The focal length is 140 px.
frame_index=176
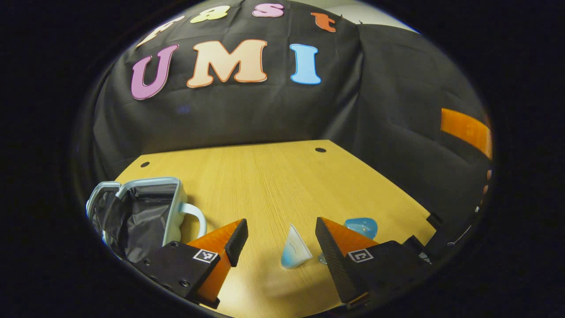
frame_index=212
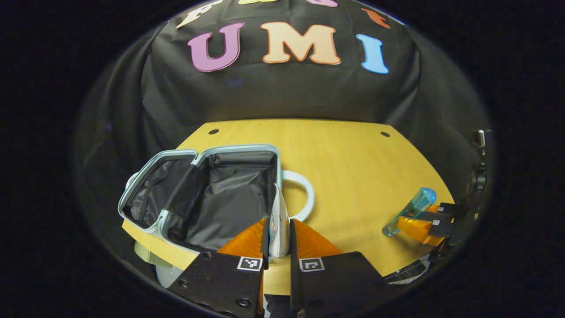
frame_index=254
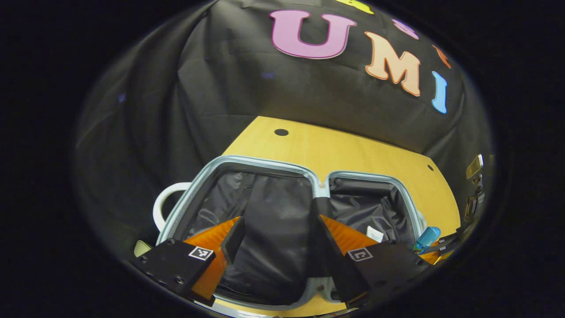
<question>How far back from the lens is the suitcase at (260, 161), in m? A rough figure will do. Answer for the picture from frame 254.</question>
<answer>Maybe 0.29 metres.</answer>
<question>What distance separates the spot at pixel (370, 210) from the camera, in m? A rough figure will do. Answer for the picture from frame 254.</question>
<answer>Its depth is about 0.27 metres.</answer>
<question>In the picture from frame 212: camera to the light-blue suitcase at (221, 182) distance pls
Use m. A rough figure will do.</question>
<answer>About 0.34 metres from the camera.</answer>
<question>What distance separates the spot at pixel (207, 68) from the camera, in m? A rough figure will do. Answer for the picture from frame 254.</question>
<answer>That's 0.44 metres.</answer>
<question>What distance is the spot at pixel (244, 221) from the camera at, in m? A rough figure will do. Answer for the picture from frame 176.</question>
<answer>It's 0.13 metres away.</answer>
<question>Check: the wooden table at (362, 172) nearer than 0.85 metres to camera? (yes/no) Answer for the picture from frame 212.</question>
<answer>yes</answer>
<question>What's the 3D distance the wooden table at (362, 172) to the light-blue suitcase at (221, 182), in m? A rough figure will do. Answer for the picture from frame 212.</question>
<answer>Just about 0.41 metres.</answer>
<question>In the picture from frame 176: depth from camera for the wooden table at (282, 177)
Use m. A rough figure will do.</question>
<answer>The wooden table at (282, 177) sits about 0.45 metres away.</answer>
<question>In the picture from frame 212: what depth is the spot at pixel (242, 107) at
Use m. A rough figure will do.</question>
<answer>Roughly 0.65 metres from the viewpoint.</answer>
